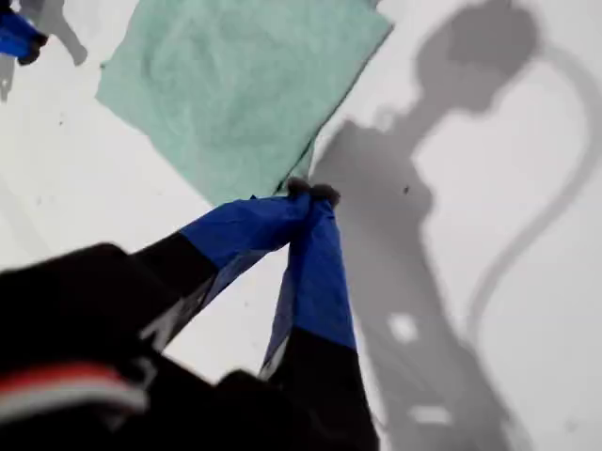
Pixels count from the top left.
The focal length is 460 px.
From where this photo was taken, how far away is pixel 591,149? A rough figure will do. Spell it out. nine inches
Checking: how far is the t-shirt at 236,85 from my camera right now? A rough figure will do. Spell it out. twelve inches
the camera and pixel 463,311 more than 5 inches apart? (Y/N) Y
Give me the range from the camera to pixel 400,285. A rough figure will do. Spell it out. eleven inches
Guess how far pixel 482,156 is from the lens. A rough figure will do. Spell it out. nine inches
